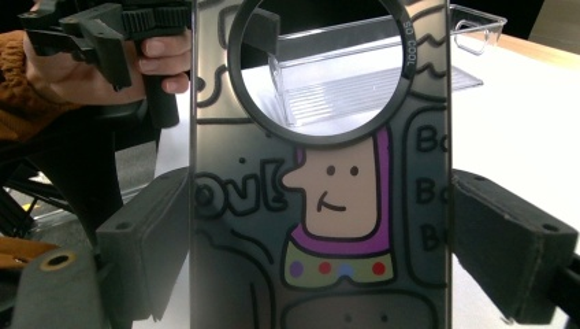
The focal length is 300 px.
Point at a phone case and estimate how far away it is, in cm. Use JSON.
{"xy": [320, 254], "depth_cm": 8.4}
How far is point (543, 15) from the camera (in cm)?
130.8
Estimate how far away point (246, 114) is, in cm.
8.4
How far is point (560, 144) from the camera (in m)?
0.261
